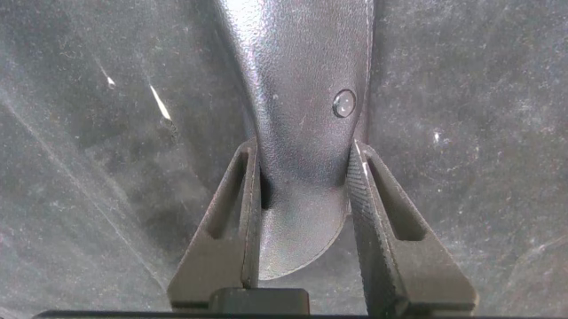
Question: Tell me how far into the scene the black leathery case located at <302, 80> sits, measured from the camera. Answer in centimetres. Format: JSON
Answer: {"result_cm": 9.7}

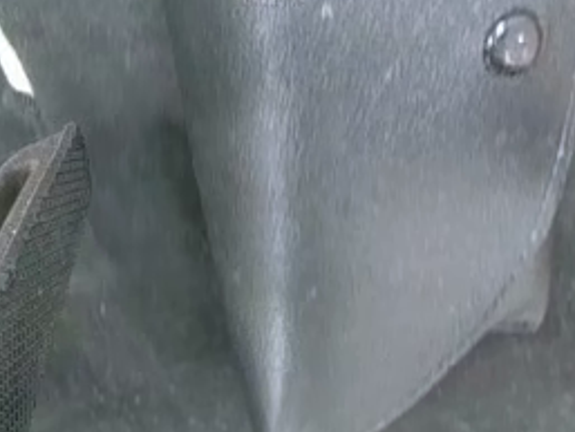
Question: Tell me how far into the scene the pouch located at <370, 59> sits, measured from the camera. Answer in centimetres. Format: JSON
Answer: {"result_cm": 10.5}

